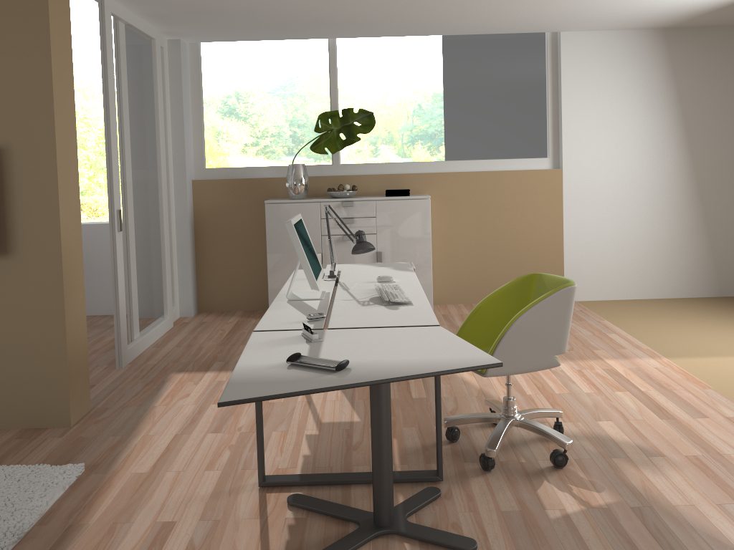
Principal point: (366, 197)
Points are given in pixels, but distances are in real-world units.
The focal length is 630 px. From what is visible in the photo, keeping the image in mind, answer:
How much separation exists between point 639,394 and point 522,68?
3.51 m

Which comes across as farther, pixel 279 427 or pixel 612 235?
pixel 612 235

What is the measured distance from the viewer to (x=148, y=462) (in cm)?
302

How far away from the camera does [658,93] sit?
6120 millimetres

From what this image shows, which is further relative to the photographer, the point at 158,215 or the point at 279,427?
the point at 158,215

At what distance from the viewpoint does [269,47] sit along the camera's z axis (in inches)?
244

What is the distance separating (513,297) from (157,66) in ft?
12.3

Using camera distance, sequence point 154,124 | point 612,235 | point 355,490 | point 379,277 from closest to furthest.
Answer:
point 355,490 < point 379,277 < point 154,124 < point 612,235

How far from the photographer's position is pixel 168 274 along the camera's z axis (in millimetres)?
5578

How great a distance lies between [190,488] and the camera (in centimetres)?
275

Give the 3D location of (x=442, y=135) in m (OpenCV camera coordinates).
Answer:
(0.75, -0.61, 6.25)

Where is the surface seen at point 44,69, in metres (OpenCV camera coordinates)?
(-1.73, -0.68, 3.37)

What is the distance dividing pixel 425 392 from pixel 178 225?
125 inches

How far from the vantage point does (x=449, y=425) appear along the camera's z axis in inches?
122

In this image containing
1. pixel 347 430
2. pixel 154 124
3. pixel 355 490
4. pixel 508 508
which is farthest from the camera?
pixel 154 124

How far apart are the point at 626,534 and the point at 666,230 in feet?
14.6

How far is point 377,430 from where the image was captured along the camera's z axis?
236 centimetres

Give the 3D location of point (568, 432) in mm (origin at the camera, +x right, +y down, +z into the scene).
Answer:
(1027, 1197, 3209)

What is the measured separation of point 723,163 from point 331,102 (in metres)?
3.87

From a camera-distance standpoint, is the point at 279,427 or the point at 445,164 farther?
the point at 445,164

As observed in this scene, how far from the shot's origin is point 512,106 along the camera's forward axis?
20.5 feet

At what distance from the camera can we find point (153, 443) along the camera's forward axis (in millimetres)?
3223

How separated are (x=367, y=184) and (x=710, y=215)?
338cm
